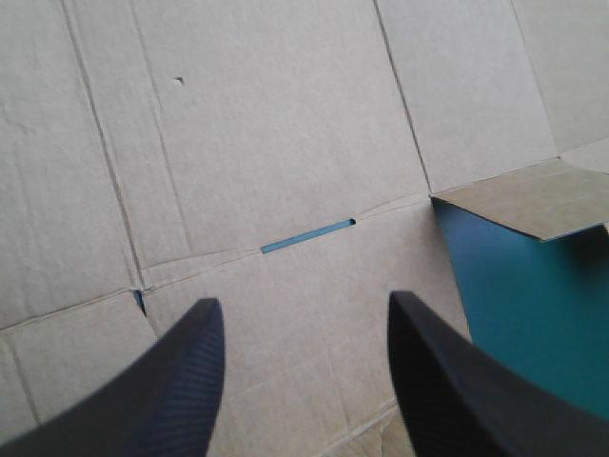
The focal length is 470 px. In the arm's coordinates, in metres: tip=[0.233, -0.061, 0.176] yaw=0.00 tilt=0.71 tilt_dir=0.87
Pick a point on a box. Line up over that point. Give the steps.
Box: pixel (267, 125)
Going straight down, the gripper lands at: (188, 310)
Offset right in the picture ~ 0.043 m
Offset up in the picture ~ 0.095 m
Picture right, in the arm's axes = (cos(yaw), sin(yaw)) = (cos(0.00), sin(0.00)) = (1.000, 0.000)
Picture up, in the arm's axes = (-sin(yaw), cos(yaw)) = (0.000, 1.000)
Move = offset right * picture right + offset up * picture up = 0.043 * (1.000, 0.000) + 0.095 * (0.000, 1.000) = (0.043, 0.095) m
New position = tip + move = (0.233, -0.061) + (0.043, 0.095) = (0.276, 0.034) m
Length of the move = sqrt(0.043**2 + 0.095**2) = 0.104 m
Lined up before the move (within 0.02 m)? 0.104 >= 0.02, so no
